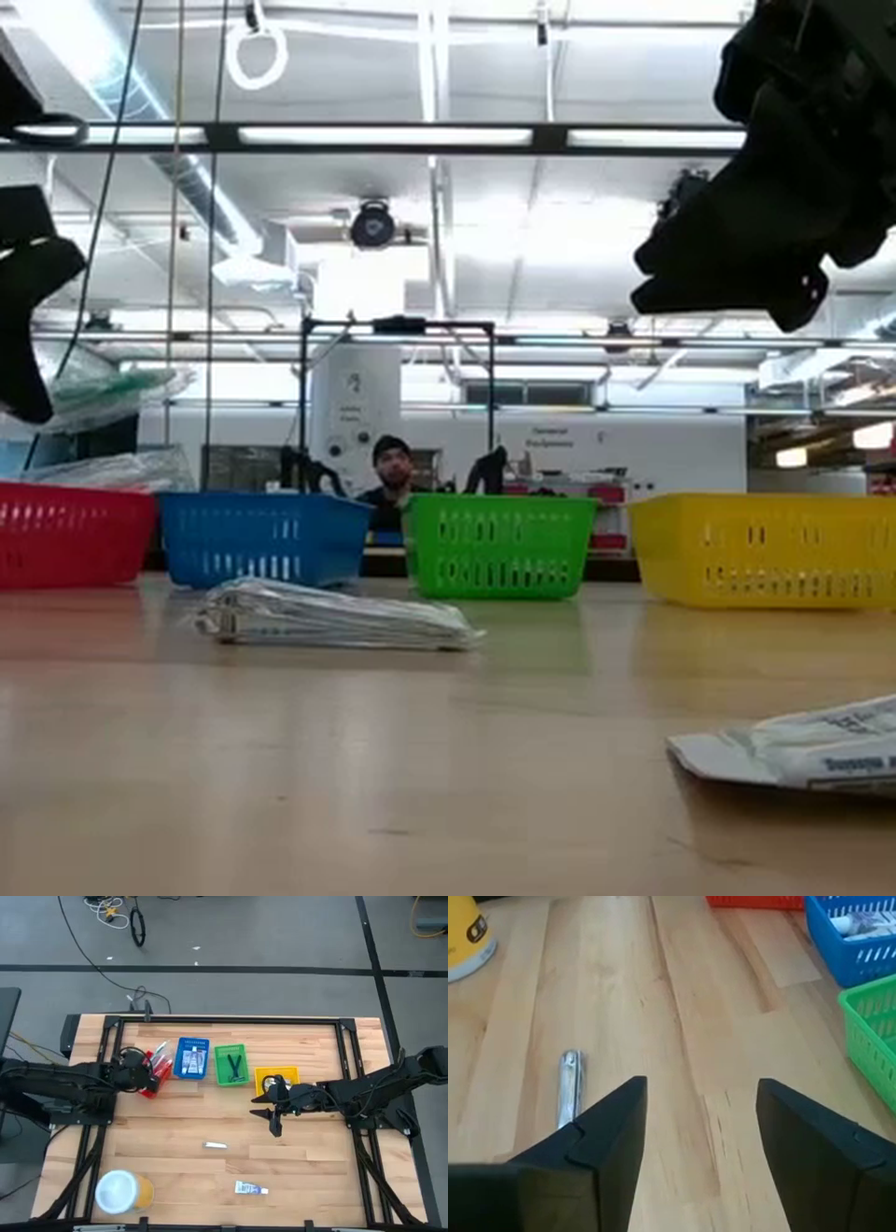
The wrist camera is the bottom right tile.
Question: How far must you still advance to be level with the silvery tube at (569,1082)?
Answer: 161 millimeters

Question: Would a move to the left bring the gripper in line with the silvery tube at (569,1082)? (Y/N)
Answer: Y

